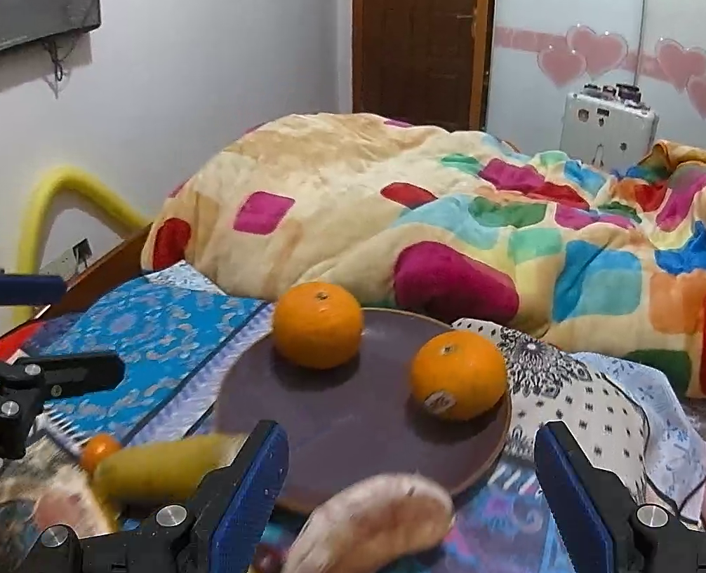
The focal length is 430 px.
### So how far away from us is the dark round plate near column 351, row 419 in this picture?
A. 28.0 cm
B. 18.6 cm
A

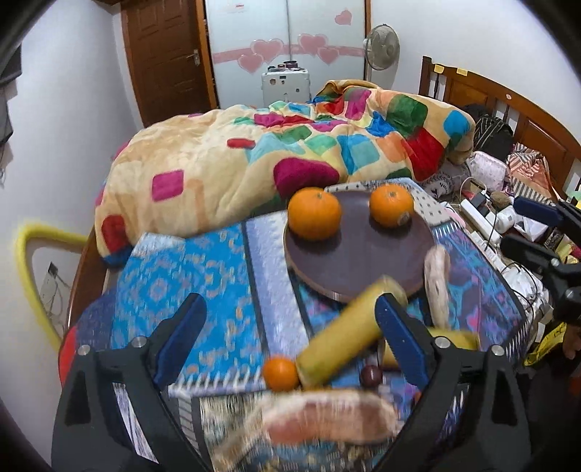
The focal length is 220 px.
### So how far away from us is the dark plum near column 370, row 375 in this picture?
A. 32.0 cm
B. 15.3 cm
B

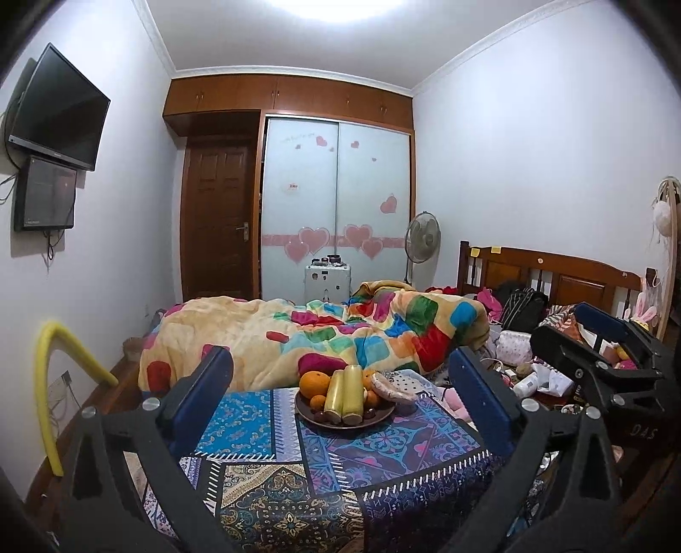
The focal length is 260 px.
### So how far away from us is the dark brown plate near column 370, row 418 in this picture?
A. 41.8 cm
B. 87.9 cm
A

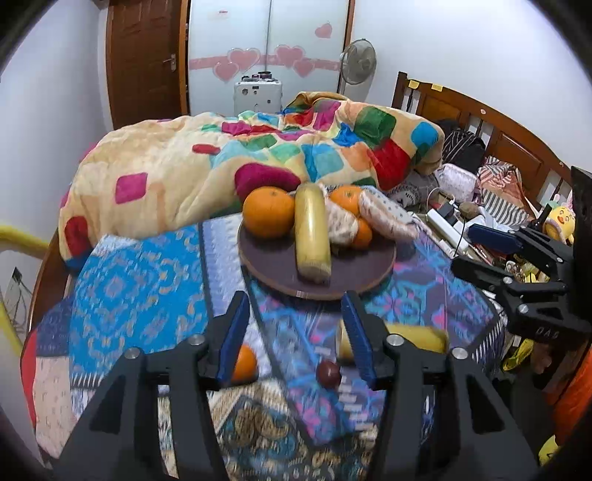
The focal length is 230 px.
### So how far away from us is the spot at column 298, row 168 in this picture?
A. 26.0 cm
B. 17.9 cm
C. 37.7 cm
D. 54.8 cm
D

